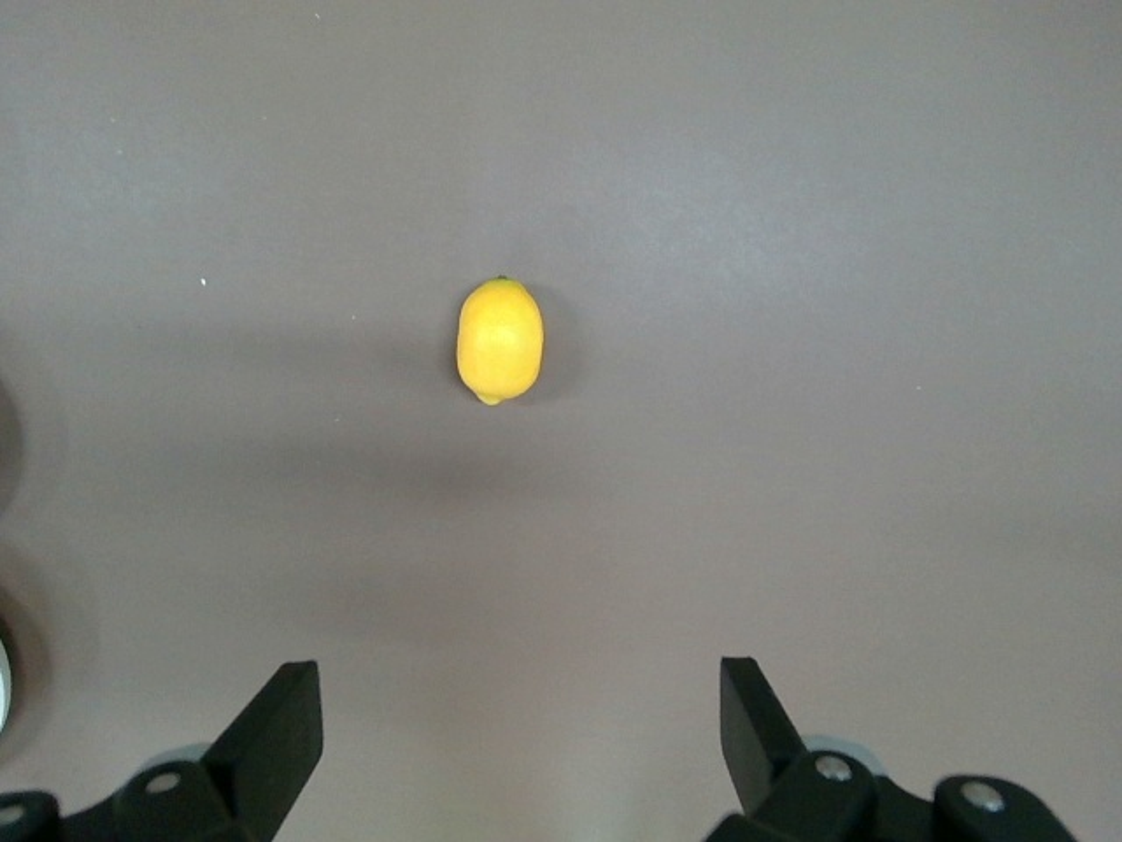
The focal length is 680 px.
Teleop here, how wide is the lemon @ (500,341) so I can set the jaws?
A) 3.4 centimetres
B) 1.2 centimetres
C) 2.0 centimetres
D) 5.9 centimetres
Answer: D)
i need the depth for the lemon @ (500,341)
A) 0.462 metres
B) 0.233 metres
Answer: A)
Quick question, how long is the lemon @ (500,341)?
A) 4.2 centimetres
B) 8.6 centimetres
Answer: B)
